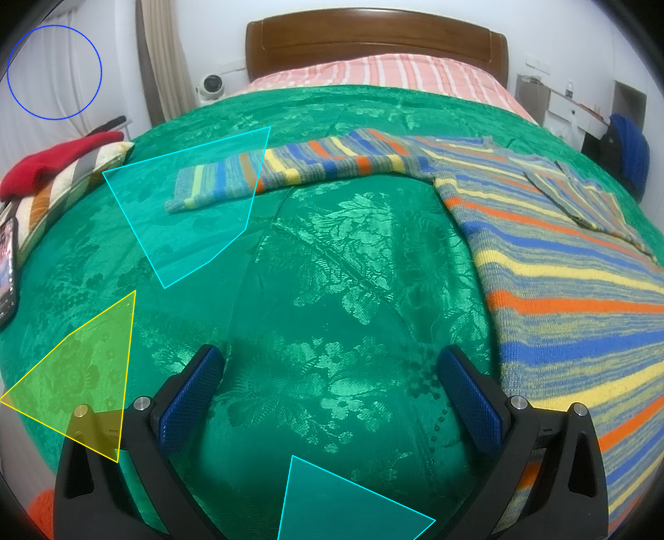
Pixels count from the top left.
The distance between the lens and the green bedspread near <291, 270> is 12.4cm.
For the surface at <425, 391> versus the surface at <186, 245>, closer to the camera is the surface at <425, 391>.
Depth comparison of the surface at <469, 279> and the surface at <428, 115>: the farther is the surface at <428, 115>.
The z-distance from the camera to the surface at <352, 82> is 101.1cm.
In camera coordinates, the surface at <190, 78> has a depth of 143.2cm.
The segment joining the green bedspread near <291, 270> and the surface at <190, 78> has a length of 237.7cm.
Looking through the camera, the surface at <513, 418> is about 5.0cm away.
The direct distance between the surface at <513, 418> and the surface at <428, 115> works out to 51.9cm.
